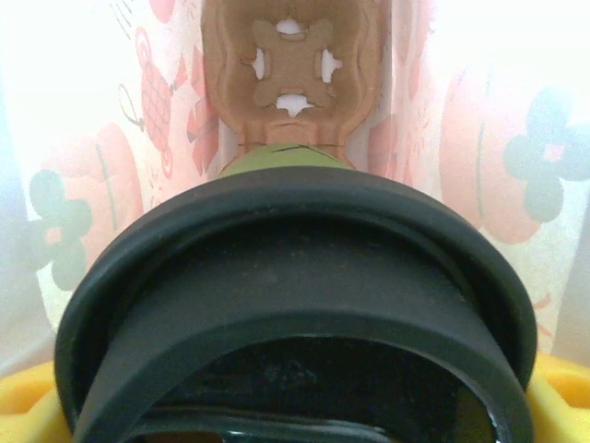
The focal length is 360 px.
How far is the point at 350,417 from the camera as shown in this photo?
63mm

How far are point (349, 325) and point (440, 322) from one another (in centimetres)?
1.3

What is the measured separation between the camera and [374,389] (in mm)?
63

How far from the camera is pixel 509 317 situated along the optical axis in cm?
6.3

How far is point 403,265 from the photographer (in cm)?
5.5

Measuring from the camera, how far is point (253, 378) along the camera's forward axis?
0.061 m

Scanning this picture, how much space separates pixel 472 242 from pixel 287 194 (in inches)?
1.20

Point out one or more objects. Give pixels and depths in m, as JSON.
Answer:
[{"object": "dull black plastic lid", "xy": [295, 268], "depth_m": 0.050}]

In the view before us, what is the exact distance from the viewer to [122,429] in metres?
0.054

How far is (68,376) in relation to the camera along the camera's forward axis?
6.5 cm

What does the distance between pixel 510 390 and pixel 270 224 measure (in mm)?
45

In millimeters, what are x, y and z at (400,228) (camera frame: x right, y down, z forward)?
(18, 1, 58)

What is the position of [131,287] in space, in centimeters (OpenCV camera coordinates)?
(-2.7, 1.1, 6.1)

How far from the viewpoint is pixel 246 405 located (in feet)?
0.199

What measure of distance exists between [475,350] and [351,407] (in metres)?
0.025
